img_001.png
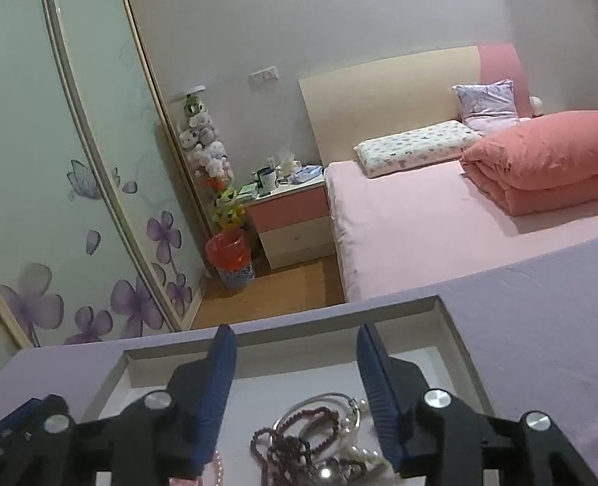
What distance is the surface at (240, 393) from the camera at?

Around 11.1 inches.

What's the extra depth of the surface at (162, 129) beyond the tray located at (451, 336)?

The surface at (162, 129) sits 68.7 inches further back.

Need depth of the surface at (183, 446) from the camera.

2.7 inches, roughly.

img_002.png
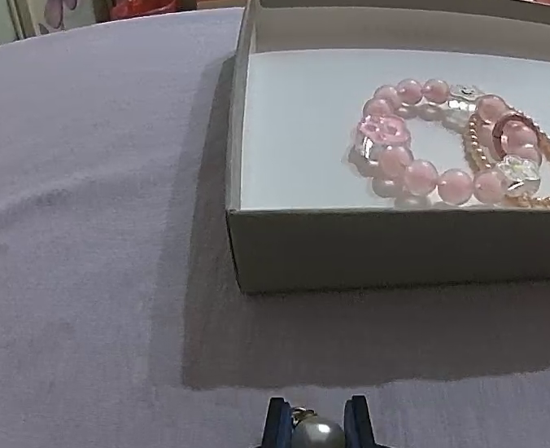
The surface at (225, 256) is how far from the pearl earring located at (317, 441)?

roughly 2.9 inches

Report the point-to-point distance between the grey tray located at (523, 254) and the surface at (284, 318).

I get 3.0 inches.

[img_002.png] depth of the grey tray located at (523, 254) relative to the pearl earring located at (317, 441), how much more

My estimate is 1.2 inches.

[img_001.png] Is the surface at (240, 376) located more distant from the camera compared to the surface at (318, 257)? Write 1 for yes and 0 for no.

0

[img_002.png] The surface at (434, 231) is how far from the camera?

Close to 5.2 inches.

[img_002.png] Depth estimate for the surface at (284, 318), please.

5.8 inches.

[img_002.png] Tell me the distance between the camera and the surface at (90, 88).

Looks like 10.5 inches.

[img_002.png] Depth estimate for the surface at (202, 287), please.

6.2 inches.

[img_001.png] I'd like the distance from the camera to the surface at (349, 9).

It's roughly 69.4 inches from the lens.

